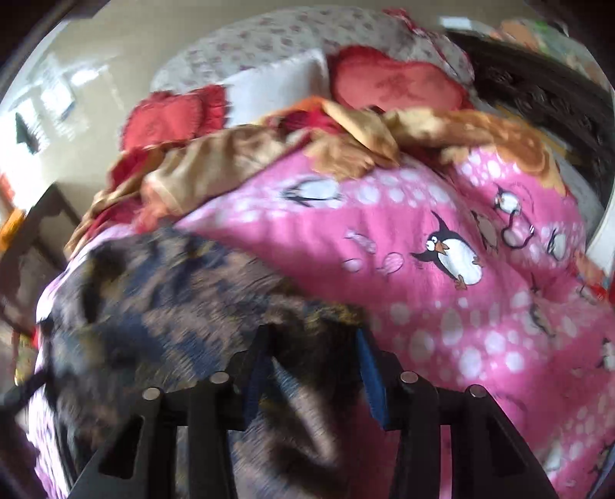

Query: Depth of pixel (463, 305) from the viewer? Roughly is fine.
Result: About 130 mm
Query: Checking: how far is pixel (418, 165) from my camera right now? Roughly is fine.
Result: About 212 mm
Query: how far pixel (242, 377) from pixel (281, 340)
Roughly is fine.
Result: About 39 mm
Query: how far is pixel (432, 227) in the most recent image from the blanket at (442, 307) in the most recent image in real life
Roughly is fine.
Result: About 59 mm
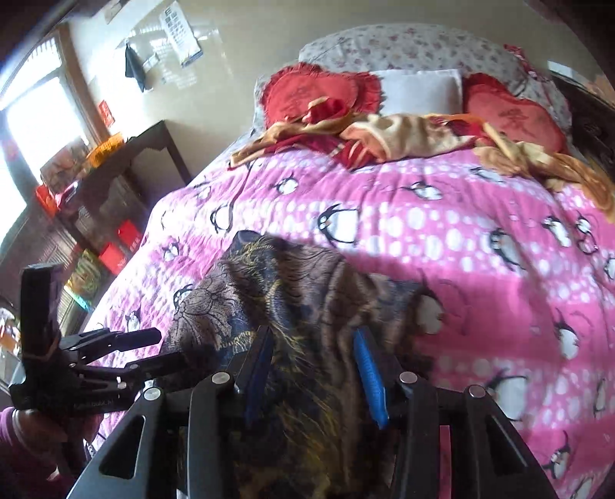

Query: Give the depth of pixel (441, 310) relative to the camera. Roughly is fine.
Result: About 184 mm
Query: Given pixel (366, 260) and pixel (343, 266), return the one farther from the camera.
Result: Pixel (366, 260)
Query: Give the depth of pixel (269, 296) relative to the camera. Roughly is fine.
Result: About 208 mm
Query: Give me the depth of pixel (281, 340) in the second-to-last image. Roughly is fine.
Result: About 114 mm
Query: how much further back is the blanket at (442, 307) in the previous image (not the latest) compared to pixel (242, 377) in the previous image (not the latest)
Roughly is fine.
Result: About 57 mm
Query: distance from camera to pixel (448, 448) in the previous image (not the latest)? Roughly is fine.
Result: About 99 mm
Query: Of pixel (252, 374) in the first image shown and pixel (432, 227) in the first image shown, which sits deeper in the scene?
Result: Pixel (432, 227) in the first image shown
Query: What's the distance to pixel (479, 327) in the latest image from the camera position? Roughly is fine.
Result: About 162 mm
